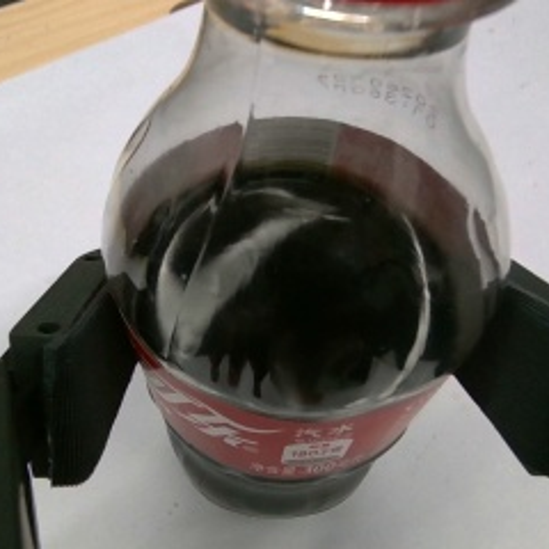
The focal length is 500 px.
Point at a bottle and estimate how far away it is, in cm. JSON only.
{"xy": [305, 252], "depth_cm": 6.7}
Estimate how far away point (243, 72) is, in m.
0.063
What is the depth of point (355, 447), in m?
0.084
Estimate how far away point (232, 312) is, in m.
0.069
